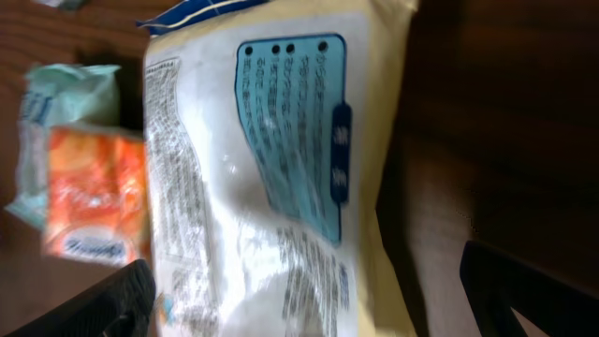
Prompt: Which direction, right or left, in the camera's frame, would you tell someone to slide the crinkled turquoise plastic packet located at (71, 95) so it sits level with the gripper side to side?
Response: right

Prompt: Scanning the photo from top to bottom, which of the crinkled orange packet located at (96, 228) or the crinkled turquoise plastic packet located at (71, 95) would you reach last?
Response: the crinkled orange packet

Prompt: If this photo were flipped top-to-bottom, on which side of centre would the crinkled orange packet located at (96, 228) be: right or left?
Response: left

